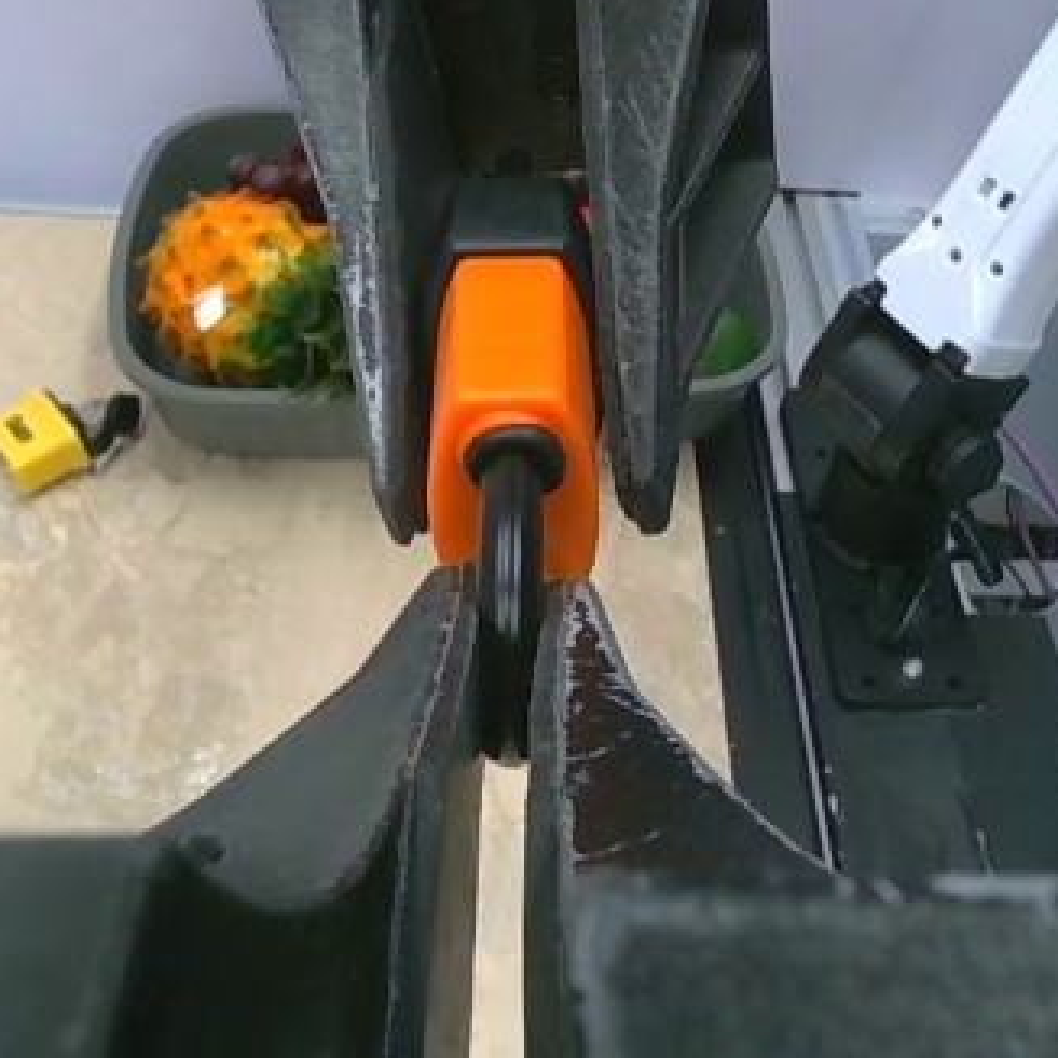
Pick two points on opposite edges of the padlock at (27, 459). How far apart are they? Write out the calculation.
Physical size: about 4.5 cm
Endpoints: (9, 406), (37, 489)
Size in pixels = sqrt((37 - 9)^2 + (489 - 406)^2) = 88 px
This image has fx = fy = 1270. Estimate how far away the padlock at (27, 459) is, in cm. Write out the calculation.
Distance from the camera = focal length * physical size / size in pixels = 1270 * 4.5 / 88 = 64.9 cm
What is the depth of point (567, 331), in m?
0.150
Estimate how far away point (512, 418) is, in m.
0.140
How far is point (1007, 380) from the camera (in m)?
0.533
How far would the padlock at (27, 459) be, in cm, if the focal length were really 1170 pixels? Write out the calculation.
Distance from the camera = focal length * physical size / size in pixels = 1170 * 4.5 / 88 = 59.8 cm
